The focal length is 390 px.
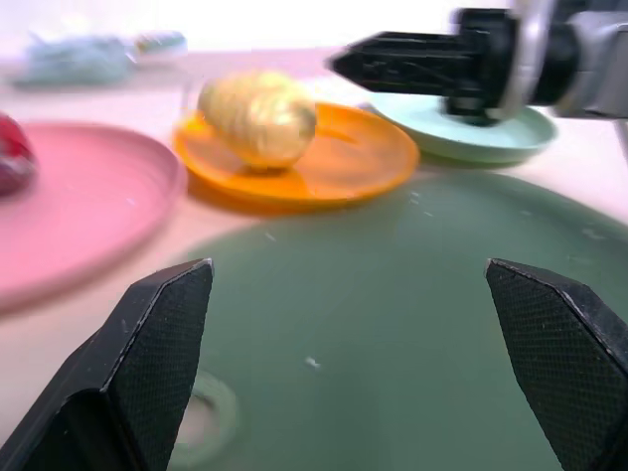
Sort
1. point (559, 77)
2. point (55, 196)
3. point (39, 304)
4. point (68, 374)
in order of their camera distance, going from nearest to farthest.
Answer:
1. point (68, 374)
2. point (39, 304)
3. point (559, 77)
4. point (55, 196)

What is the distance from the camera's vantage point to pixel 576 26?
221mm

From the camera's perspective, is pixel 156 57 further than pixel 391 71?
Yes

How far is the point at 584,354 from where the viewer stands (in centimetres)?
6.5

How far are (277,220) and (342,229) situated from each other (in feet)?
0.142

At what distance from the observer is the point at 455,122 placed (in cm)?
44.5

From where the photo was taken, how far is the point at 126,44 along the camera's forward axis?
574 mm

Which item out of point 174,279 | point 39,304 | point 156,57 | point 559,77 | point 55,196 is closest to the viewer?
point 174,279

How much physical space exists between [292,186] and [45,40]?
0.473 meters

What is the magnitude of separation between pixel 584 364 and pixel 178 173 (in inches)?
10.38

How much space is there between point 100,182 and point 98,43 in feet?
1.287

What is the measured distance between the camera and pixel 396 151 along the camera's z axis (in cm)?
33.9

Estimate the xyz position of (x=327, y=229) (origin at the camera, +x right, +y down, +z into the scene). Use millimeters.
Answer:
(9, -4, 258)

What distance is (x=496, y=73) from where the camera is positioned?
22.0 centimetres

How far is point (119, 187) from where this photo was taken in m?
0.279

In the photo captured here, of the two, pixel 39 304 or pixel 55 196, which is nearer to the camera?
pixel 39 304

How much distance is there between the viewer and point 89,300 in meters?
0.195

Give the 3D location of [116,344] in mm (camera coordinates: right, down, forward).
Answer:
(-31, 17, 61)

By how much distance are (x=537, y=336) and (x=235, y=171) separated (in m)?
0.259

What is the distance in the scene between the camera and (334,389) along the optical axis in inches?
6.36

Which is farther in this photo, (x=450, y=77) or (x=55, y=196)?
(x=55, y=196)

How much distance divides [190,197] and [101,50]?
420mm

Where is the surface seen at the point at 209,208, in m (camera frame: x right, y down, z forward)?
(-0.072, -0.019, 0.270)
